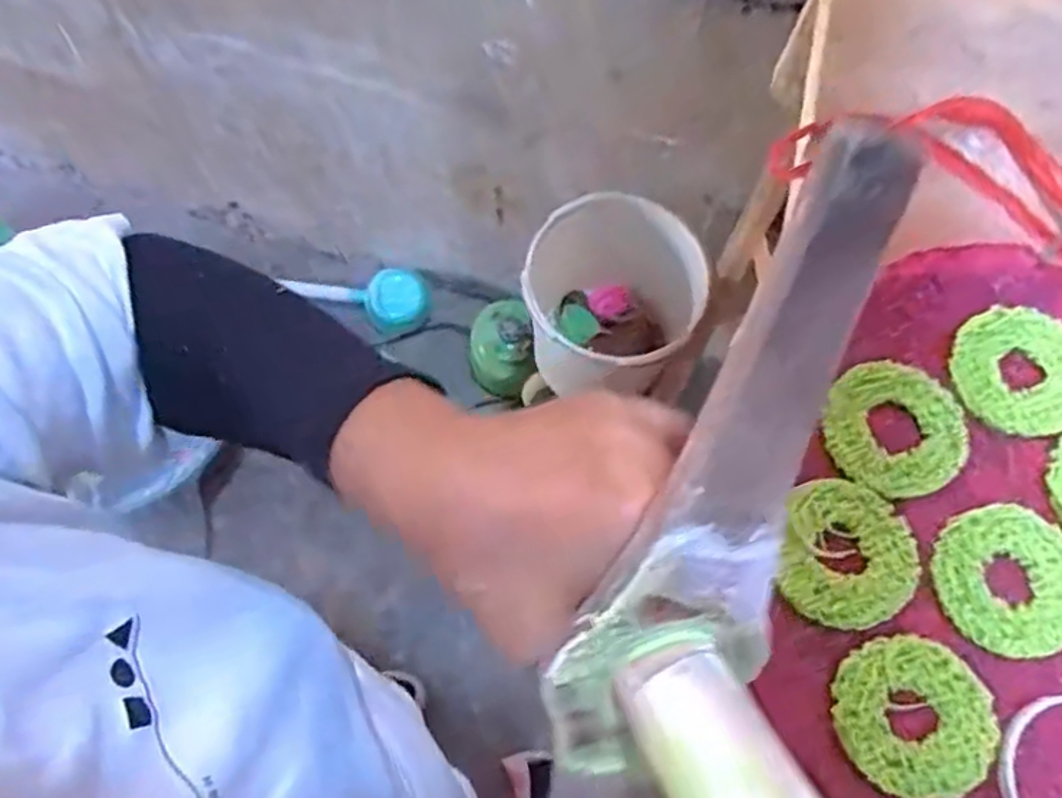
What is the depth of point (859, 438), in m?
0.464
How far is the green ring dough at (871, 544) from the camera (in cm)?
44.2
